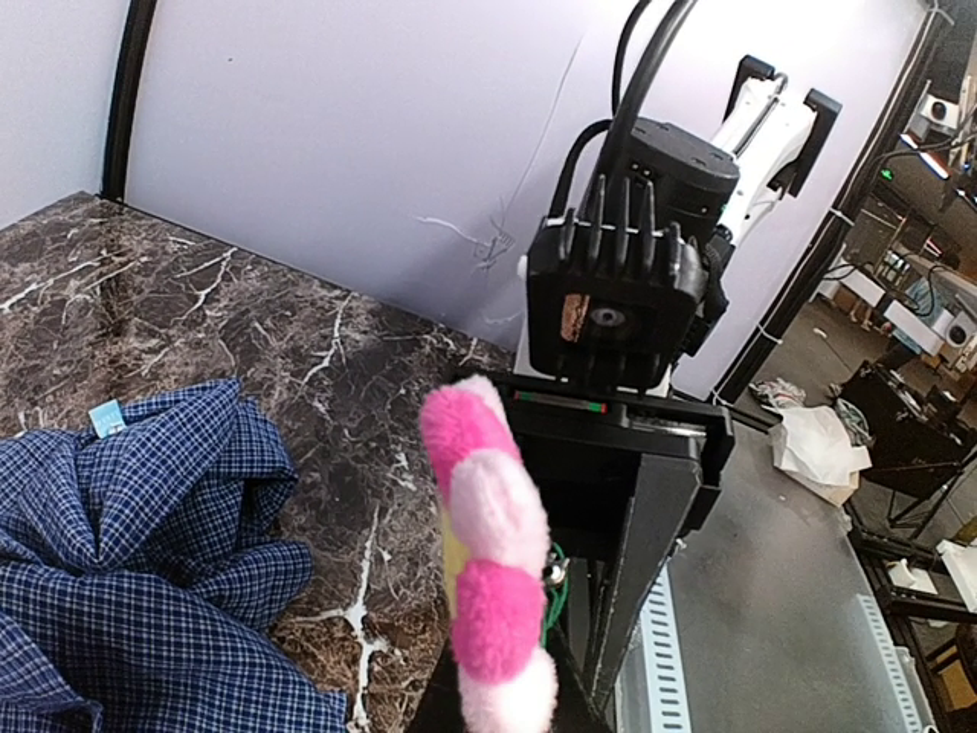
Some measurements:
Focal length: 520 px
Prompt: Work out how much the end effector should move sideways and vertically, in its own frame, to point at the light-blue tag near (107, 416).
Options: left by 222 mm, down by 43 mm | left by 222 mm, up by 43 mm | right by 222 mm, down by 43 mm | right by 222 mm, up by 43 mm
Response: left by 222 mm, down by 43 mm

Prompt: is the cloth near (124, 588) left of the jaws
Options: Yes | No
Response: Yes

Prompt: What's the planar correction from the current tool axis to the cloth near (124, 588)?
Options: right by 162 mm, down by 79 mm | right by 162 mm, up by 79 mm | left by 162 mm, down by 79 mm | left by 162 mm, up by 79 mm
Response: left by 162 mm, down by 79 mm

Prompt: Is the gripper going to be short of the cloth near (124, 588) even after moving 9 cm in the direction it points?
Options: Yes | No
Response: No

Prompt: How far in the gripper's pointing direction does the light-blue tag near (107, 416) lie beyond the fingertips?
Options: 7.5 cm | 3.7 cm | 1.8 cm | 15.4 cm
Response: 15.4 cm

